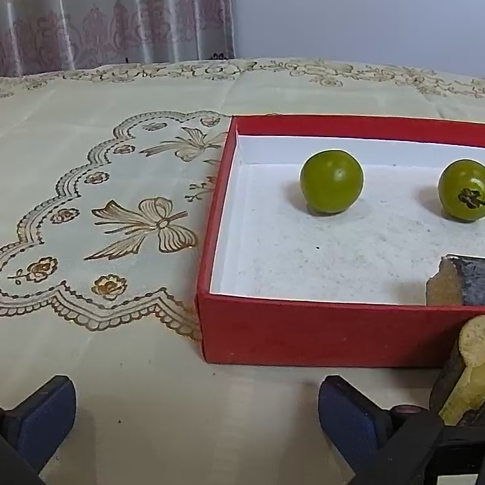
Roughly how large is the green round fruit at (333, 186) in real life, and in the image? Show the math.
True size ~ 3.3 cm
Edges: (322, 152), (342, 211)
Size in the image = sqrt((342 - 322)**2 + (211 - 152)**2) = 62 px
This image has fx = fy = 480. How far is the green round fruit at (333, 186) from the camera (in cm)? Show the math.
Depth = focal length * true size / size in the image = 480 * 3.3 / 62 = 25.5 cm
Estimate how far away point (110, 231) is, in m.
0.266
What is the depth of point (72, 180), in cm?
32.6
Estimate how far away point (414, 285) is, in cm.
20.5
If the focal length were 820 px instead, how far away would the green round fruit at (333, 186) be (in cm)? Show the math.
Depth = focal length * true size / size in the image = 820 * 3.3 / 62 = 43.6 cm
